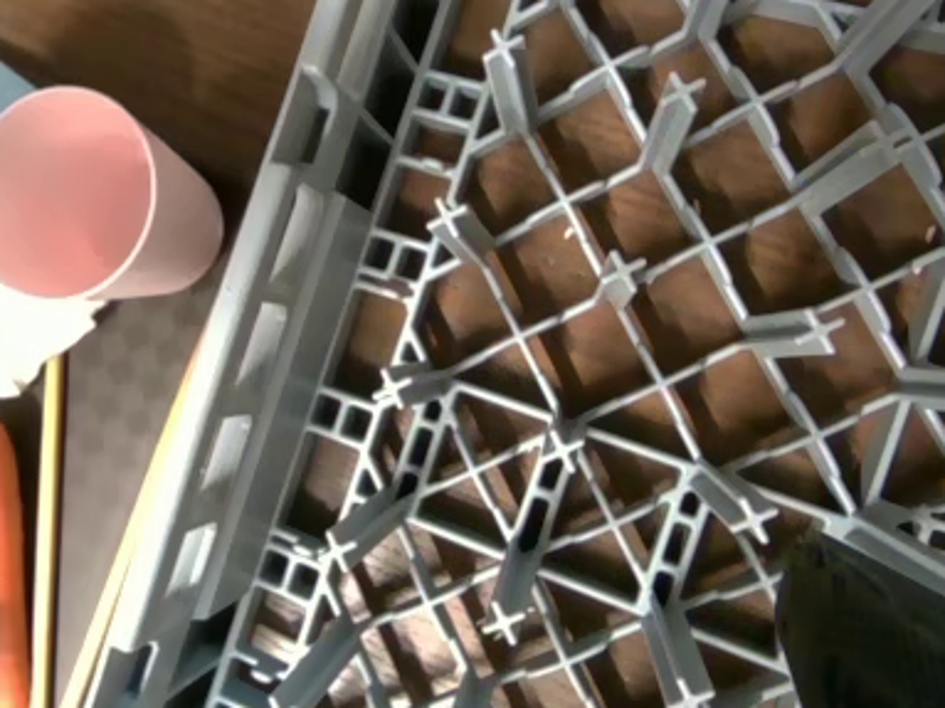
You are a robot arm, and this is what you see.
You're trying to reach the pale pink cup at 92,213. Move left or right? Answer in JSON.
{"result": "left"}
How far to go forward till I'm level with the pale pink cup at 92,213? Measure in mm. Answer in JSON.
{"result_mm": 235}
